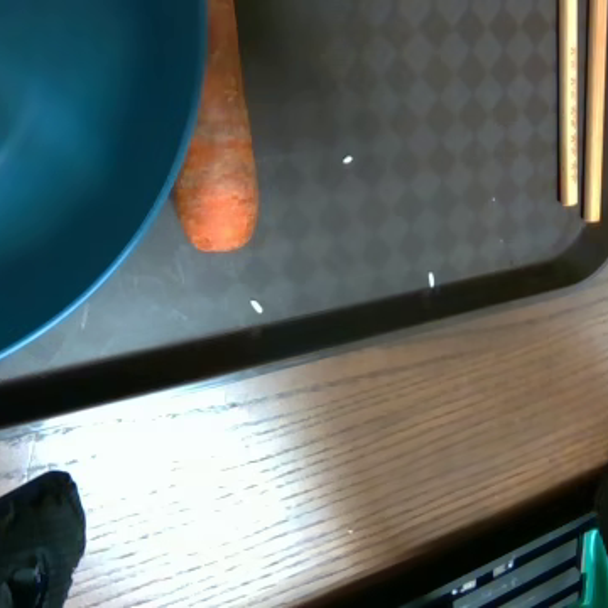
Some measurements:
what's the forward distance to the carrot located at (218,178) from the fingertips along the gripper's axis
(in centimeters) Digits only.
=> 10
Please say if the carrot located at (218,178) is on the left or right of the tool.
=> left
